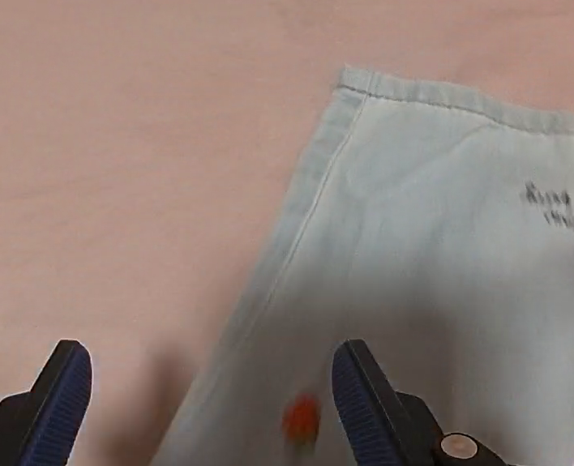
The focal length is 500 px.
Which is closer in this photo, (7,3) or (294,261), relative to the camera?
(294,261)

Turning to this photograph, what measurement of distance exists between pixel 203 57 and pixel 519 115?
0.166 metres

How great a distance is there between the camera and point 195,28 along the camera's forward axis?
264 millimetres

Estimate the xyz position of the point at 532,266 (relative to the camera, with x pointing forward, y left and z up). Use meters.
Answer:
(0.194, -0.104, -0.014)

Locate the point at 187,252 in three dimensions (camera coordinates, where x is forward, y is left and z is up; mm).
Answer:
(207, 41, -8)

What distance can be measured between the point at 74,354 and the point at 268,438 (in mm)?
92

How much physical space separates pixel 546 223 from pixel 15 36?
1.073 feet

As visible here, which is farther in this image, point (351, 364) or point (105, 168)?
point (105, 168)

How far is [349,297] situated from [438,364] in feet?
0.142

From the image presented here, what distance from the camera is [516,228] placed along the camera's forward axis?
0.201m

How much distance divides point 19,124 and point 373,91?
0.626 ft

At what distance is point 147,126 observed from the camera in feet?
0.777

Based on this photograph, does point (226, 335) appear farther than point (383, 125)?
No

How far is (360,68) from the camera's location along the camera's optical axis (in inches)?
9.54

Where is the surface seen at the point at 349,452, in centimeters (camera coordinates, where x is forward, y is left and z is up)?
(16.4, -2.4, -7.6)

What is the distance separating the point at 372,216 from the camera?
0.208 m

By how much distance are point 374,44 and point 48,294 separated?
0.202 metres

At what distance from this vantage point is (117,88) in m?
0.250

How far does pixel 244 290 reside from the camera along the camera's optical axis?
0.196 m

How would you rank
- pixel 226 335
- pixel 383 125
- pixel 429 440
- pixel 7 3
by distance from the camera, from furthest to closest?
pixel 7 3 → pixel 383 125 → pixel 226 335 → pixel 429 440

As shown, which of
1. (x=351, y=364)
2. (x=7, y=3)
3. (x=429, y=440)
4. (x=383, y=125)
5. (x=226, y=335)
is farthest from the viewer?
(x=7, y=3)

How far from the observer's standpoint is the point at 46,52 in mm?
268

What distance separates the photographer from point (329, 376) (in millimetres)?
178
